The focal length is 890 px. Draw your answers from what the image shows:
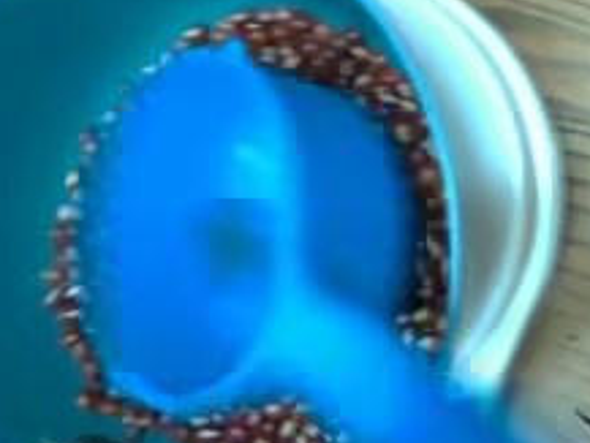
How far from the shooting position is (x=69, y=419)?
26.7 cm

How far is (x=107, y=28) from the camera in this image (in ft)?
0.870

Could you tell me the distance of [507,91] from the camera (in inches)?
9.90

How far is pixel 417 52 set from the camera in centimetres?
24.2

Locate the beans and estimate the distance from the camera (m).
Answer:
[303,44], 0.254 m

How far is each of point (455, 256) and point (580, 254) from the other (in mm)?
106

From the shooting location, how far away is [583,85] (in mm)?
269

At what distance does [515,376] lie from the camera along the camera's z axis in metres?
0.283

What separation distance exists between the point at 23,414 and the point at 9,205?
0.204 feet

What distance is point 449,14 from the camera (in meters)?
0.258

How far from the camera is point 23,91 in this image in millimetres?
268

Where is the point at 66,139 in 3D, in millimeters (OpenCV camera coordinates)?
(-71, -26, 284)

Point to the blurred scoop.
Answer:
(237, 245)

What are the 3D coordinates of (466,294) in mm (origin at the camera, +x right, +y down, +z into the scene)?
(46, 19, 233)

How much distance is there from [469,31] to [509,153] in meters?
0.041
